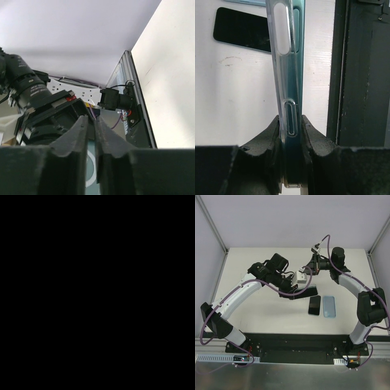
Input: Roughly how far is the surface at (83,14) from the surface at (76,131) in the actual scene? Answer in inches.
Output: 26 inches
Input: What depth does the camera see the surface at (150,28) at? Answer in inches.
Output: 24 inches
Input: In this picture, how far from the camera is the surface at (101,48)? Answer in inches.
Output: 31 inches
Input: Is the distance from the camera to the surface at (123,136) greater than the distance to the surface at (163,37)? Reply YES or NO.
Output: NO
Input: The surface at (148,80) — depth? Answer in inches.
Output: 22 inches
